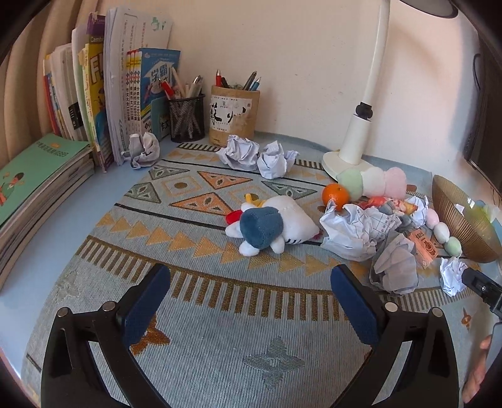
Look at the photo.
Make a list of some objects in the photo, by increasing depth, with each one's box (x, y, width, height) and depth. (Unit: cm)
crumpled white paper: [370, 231, 48, 64], 14.1 cm
crumpled white paper: [320, 201, 81, 60], 16.4 cm
white plush toy: [225, 196, 94, 60], 17.0 cm
pastel plush ball toy: [383, 167, 24, 32], 21.7 cm
pastel plush ball toy: [361, 167, 24, 31], 23.5 cm
pastel plush ball toy: [336, 168, 27, 33], 24.9 cm
blue book: [132, 48, 48, 92], 25.2 cm
crumpled white paper: [257, 141, 42, 39], 26.7 cm
crumpled white paper: [122, 132, 38, 37], 26.8 cm
crumpled white paper: [216, 135, 43, 36], 28.6 cm
brown pen holder: [209, 85, 51, 62], 31.8 cm
white desk lamp: [322, 0, 136, 178], 33.0 cm
black mesh pen holder: [168, 94, 37, 48], 35.2 cm

